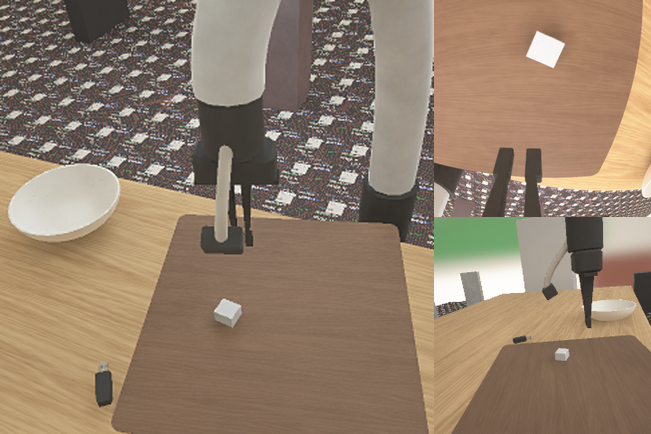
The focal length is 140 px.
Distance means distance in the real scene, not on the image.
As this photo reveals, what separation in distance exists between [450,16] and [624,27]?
19.4 cm

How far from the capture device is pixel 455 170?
27.9cm

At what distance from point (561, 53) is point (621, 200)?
2.391 m

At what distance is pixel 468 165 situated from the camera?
21.4cm

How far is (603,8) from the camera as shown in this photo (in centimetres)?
11.6

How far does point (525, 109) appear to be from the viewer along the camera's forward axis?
0.167 m

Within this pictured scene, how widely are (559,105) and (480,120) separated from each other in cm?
10.3

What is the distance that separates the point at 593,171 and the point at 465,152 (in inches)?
8.62

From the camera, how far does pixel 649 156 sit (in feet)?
0.742

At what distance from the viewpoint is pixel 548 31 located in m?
0.129

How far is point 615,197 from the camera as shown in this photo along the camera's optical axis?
1.551 metres

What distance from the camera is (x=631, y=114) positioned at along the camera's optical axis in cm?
17.7

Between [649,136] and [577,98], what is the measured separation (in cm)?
16.4

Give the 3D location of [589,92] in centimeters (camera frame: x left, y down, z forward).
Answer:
(-5.4, -1.9, 16.0)

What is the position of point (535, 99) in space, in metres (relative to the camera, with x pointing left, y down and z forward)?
(0.008, -0.010, 0.162)

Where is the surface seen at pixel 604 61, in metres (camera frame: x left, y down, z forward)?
(-0.069, -0.051, 0.144)

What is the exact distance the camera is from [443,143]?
192 millimetres

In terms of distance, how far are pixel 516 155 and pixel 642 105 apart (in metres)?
0.198
